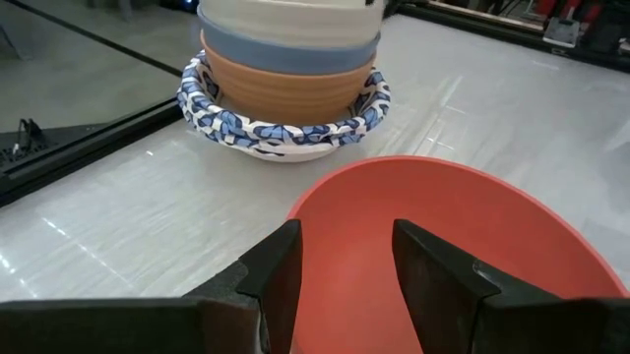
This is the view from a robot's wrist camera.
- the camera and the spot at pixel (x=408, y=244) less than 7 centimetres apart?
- Nope
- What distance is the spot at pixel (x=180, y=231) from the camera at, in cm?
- The spot at pixel (x=180, y=231) sits 24.1 centimetres from the camera.
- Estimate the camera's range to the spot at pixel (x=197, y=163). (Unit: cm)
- In camera coordinates, the spot at pixel (x=197, y=163) has a depth of 29.6 centimetres.
